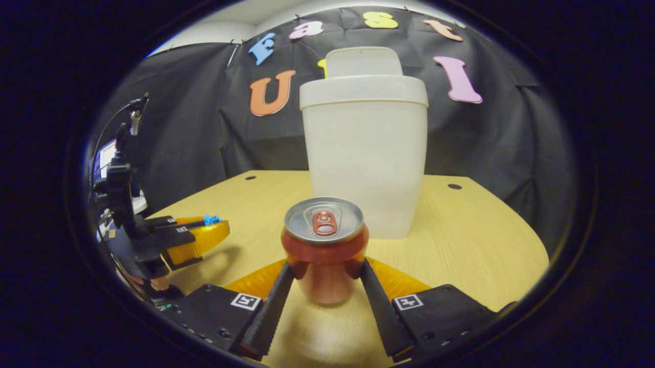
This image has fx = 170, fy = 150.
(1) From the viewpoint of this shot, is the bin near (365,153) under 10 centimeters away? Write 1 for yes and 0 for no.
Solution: 0
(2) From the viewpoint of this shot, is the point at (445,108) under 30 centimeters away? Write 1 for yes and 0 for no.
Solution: 0
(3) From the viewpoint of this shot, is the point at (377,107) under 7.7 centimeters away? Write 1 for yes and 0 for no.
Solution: 0
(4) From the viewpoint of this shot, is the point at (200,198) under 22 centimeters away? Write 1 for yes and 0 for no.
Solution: 0
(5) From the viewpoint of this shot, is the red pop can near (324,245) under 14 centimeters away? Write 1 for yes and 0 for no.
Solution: 1
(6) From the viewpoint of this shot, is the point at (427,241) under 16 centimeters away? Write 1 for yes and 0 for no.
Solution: 0
